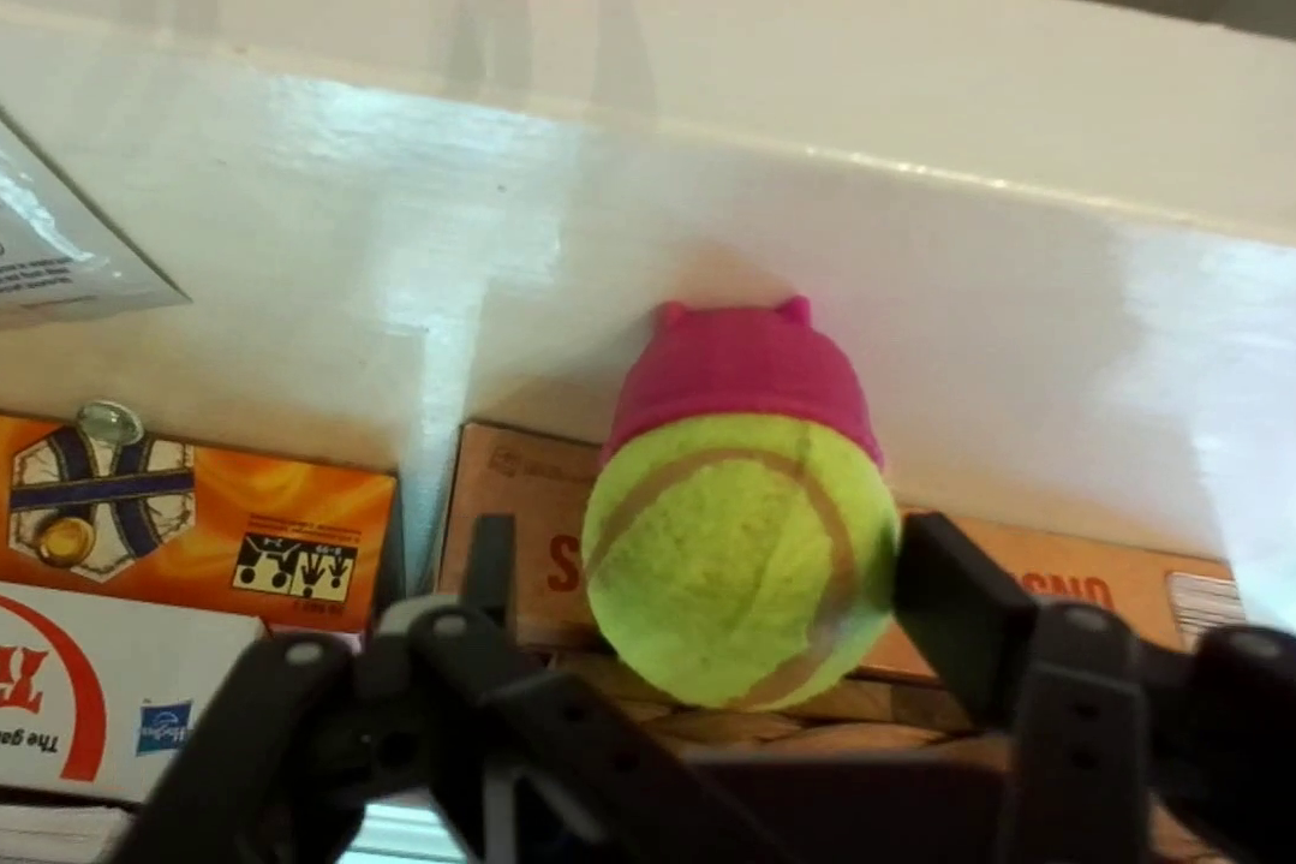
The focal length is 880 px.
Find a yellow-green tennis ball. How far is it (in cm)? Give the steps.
Location: (739, 535)
Edge pixels: (583, 545), (891, 575)
Span in the image = √((891 − 583)² + (575 − 545)²) = 309 px
Physical span ≈ 5.9 cm
Depth = focal length × physical span / span in the image = 880 × 5.9 / 309 = 16.8 cm
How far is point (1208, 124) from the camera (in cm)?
17.6
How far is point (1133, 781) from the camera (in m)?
0.084
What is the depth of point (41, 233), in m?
0.190
